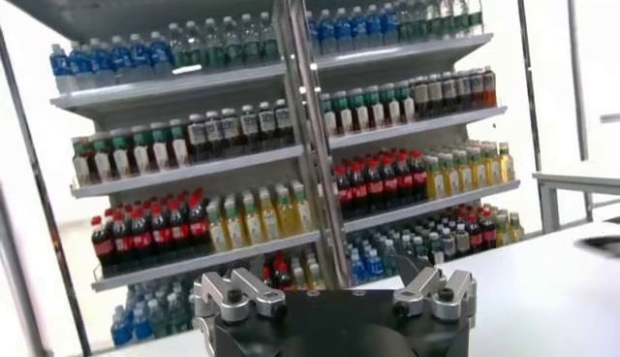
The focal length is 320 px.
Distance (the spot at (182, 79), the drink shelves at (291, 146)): 49cm
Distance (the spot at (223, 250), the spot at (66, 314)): 125cm
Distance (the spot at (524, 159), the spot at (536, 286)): 197cm
